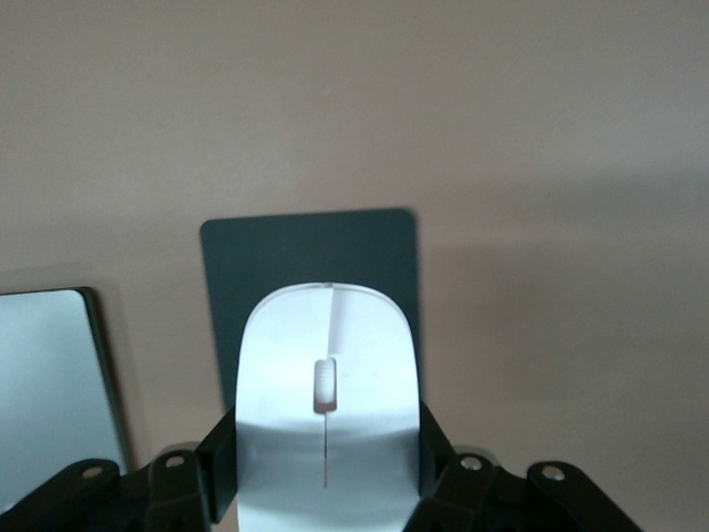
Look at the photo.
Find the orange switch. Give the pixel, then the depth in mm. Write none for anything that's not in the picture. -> none
Give an estimate of the distance between the point at <108, 100> and the mouse at <326, 427>. Answer in a sentence. Write none for anything that's not in the picture. -> Taking depth into account, the point at <108, 100> and the mouse at <326, 427> are 312 millimeters apart.
What's the camera's distance to the point at <264, 290>? Answer in a sentence. -> Measured from the camera, the point at <264, 290> is 330 millimeters away.
How far is the point at <547, 29> to the point at <315, 161>? Answer in a sentence. -> The point at <547, 29> and the point at <315, 161> are 175 millimeters apart.
